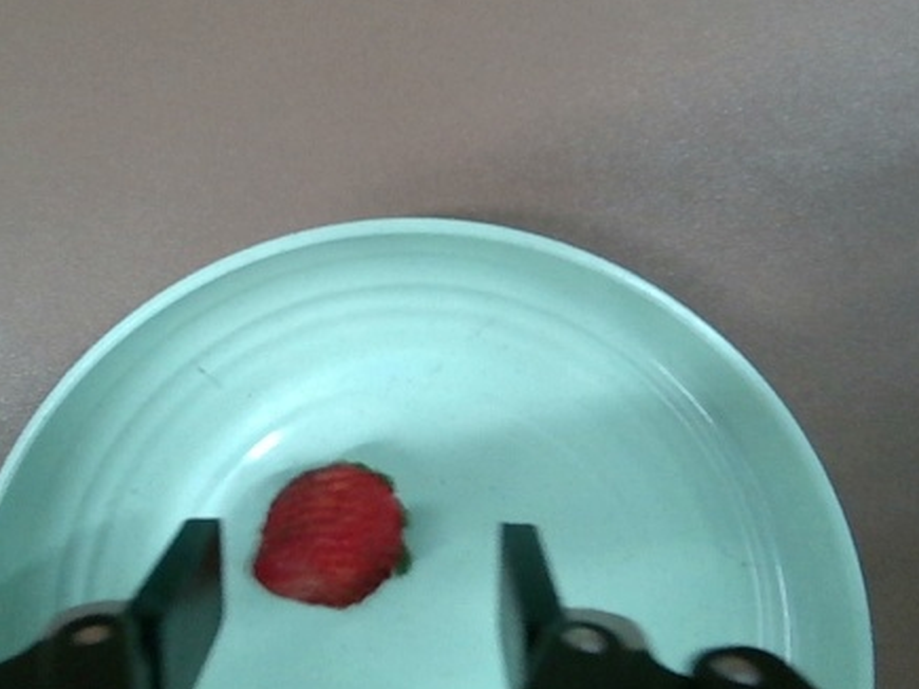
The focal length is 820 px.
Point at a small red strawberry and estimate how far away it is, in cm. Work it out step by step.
Position in the image: (334, 533)
Edges: (318, 602), (355, 465)
Span in pixels = √((355 - 318)² + (602 - 465)²) = 142 px
Real span ≈ 3.0 cm
Depth = focal length × real span / span in pixels = 820 × 3.0 / 142 = 17.3 cm
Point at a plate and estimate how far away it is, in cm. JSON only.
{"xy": [655, 425], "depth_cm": 19.1}
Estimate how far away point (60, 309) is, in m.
0.201
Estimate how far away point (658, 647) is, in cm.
19.6
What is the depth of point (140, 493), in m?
0.192
